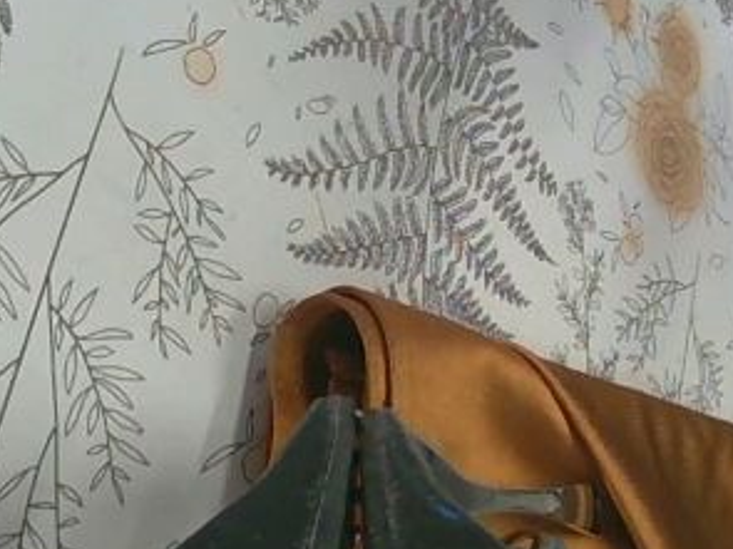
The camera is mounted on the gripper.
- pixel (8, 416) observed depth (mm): 177
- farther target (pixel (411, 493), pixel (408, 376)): pixel (408, 376)
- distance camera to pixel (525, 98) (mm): 291
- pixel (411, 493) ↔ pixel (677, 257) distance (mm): 252
